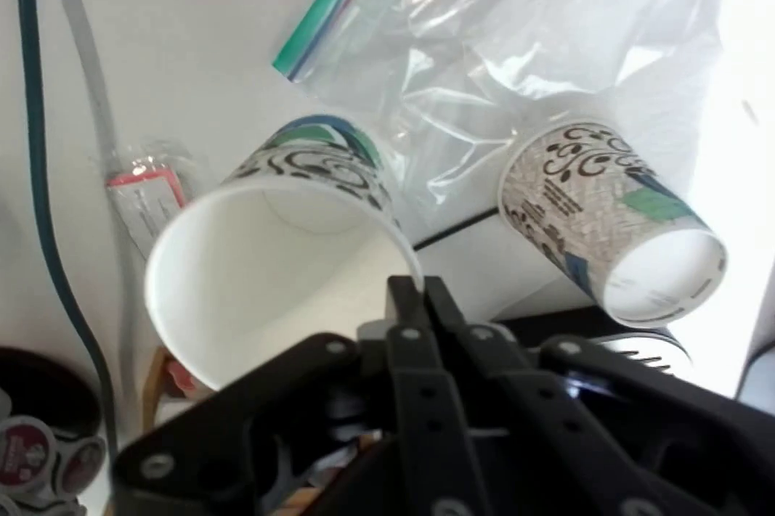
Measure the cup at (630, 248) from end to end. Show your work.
Actual size: about 13.0 cm
Edge pixels: (527, 141), (691, 310)
Size in pixels = sqrt((691 - 527)^2 + (310 - 141)^2) = 235 px
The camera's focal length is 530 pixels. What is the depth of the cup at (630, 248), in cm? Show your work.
Distance from the camera = focal length * actual size / size in pixels = 530 * 13.0 / 235 = 29.3 cm
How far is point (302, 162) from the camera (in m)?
0.163
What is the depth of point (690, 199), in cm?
36.2
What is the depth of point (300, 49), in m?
0.294
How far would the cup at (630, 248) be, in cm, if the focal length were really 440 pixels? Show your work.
Distance from the camera = focal length * actual size / size in pixels = 440 * 13.0 / 235 = 24.3 cm
